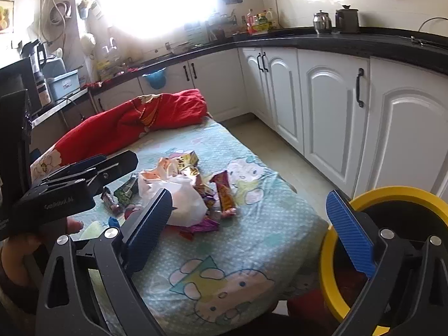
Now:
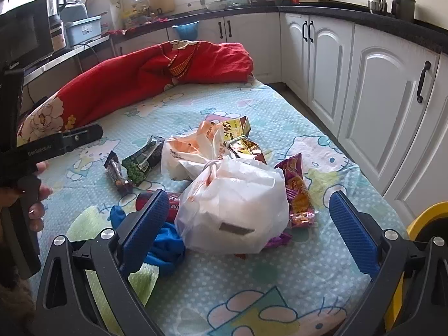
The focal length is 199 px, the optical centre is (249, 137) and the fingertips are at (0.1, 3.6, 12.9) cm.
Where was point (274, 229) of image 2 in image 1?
[192, 212]
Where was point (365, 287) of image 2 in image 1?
[276, 256]
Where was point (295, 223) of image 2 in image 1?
[222, 215]
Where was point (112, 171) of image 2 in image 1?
[107, 200]
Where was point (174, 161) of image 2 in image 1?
[146, 185]
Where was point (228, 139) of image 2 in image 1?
[180, 168]
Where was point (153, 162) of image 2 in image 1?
[134, 191]
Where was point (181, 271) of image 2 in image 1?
[154, 253]
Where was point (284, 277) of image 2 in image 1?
[216, 249]
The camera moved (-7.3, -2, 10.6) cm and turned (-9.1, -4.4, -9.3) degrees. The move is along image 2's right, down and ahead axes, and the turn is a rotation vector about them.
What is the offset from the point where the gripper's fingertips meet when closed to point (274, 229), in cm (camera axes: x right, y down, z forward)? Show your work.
Match in image 1: (192, 212)
Lens distortion: too large to triangulate
Estimated depth ~ 11.3 cm
Right of the camera ~ 1.6 cm
Down from the camera ~ 5.7 cm
From the fingertips = (right, down, depth) - fingertips = (1.6, 5.7, 11.3) - (0.1, 3.6, 12.9) = (1.5, 2.1, -1.6) cm
If I closed now, would that point be between the fingertips? maybe
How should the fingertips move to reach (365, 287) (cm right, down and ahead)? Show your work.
Match in image 1: (276, 256)
Lens distortion: too large to triangulate
Estimated depth ~ 11.3 cm
Right of the camera ~ 10.2 cm
Down from the camera ~ 13.1 cm
From the fingertips = (right, down, depth) - fingertips = (10.2, 13.1, 11.3) - (0.1, 3.6, 12.9) = (10.1, 9.5, -1.6) cm
If I closed now, would that point be between the fingertips? no
